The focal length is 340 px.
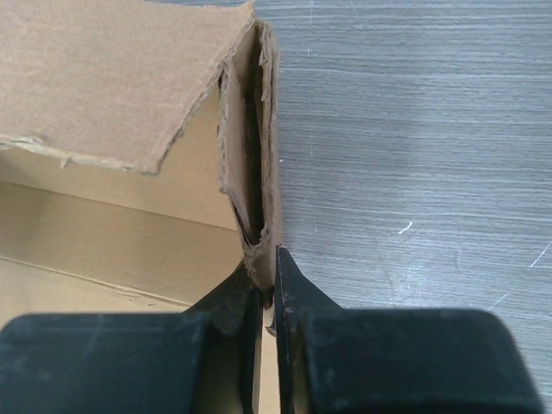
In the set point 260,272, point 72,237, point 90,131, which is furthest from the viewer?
point 72,237

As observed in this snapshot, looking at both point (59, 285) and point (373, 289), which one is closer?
point (373, 289)

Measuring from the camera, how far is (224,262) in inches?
9.90

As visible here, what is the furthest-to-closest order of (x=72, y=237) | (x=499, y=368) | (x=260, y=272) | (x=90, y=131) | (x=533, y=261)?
(x=72, y=237), (x=533, y=261), (x=260, y=272), (x=90, y=131), (x=499, y=368)

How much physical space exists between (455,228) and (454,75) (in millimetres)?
106

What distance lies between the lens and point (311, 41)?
242 millimetres

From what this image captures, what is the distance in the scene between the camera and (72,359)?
0.03 meters

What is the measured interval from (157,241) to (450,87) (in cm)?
23.8

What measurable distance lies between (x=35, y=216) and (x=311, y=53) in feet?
0.82

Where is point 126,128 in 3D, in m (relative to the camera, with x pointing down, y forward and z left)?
(-0.015, 0.062, 0.027)

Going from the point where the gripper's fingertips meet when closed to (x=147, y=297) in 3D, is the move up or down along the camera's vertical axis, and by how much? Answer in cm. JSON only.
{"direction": "down", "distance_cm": 4.8}

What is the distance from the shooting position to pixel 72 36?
7.8cm

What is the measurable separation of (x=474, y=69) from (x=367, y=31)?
77mm

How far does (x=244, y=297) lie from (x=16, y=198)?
0.895 feet

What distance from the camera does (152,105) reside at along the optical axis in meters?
0.07

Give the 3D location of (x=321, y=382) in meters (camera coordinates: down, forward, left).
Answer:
(0.017, 0.034, -0.005)

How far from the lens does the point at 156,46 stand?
7.5 centimetres

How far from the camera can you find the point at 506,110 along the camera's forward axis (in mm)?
228

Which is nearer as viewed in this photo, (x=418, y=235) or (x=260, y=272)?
(x=260, y=272)

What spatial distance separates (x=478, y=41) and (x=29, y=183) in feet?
1.15

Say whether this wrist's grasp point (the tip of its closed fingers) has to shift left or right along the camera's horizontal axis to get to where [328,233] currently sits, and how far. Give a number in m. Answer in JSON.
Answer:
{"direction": "right", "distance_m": 0.044}

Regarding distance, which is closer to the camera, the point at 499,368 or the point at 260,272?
the point at 499,368

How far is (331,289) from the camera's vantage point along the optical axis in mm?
252

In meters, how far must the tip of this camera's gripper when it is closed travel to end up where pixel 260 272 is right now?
0.05

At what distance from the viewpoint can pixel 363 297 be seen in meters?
0.25

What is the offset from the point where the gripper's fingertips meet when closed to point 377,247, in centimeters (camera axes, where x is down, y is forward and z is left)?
(0.9, 9.6, -7.9)

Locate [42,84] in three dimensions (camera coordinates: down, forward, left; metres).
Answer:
(-0.026, 0.068, 0.047)
